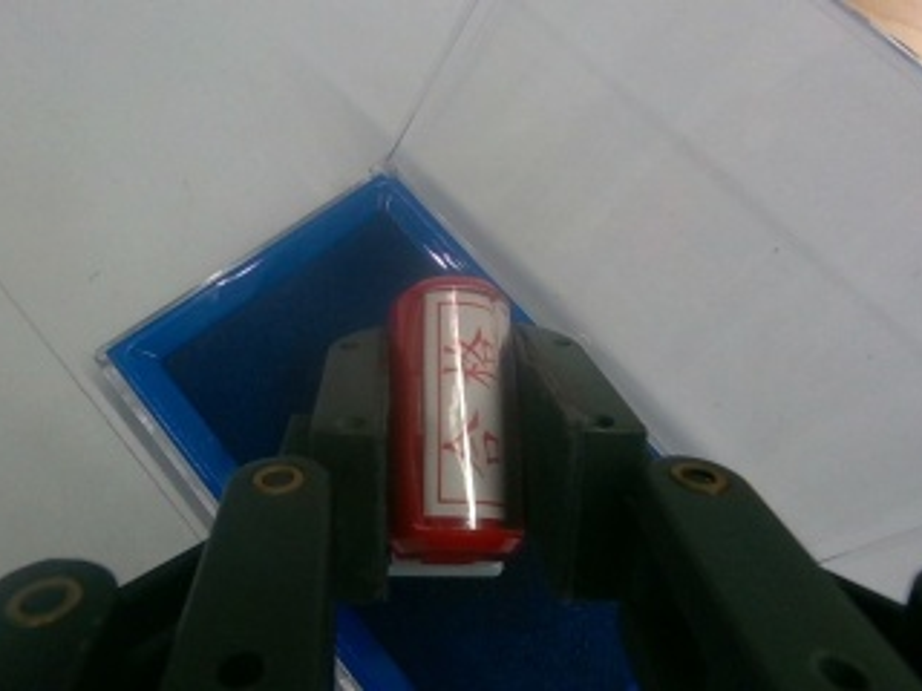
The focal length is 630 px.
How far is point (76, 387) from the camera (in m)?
0.15
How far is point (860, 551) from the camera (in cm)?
16.1
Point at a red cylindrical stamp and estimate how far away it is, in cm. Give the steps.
Position in the image: (450, 447)
Edge pixels: (449, 277), (457, 562)
Apparent size = √((457 - 449)² + (562 - 277)²) = 285 px
Actual size ≈ 4.2 cm
Depth = focal length · actual size / apparent size = 630 · 4.2 / 285 = 9.3 cm
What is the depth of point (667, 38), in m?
0.22
